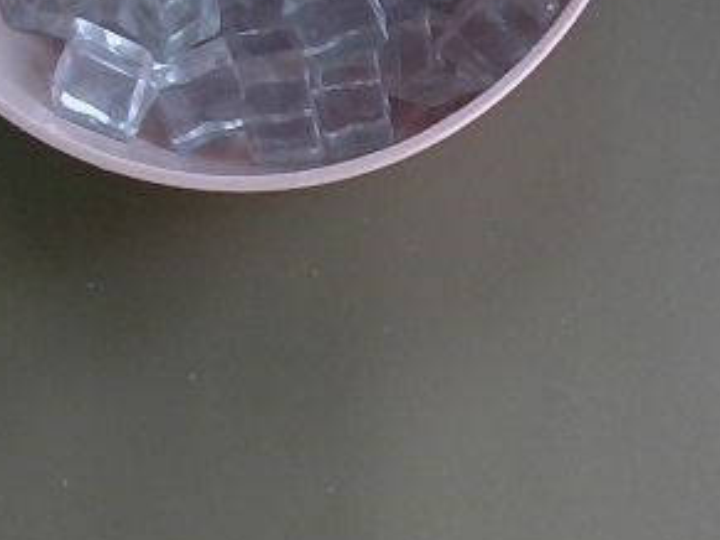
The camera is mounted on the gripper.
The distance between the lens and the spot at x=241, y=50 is 33 cm.
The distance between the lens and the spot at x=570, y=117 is 37 cm.
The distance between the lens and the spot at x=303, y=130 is 33 cm.
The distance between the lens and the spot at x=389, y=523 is 36 cm.
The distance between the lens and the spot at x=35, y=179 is 39 cm.
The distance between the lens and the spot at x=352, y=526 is 37 cm.
